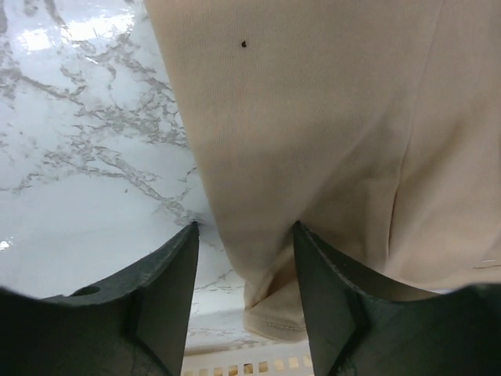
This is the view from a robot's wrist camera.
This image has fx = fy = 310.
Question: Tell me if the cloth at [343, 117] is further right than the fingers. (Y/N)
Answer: Y.

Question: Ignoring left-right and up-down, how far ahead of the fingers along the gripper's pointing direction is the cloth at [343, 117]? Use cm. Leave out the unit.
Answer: 1.3

